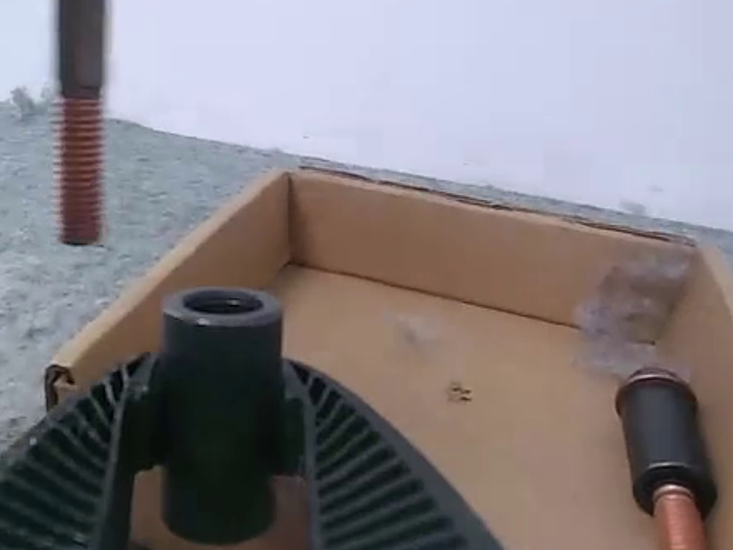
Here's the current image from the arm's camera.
The width of the black sleeve is 1.9 cm.
The longest measurement of the black sleeve is around 4.0 cm.
The estimated depth of the black sleeve from the camera is 11.0 cm.
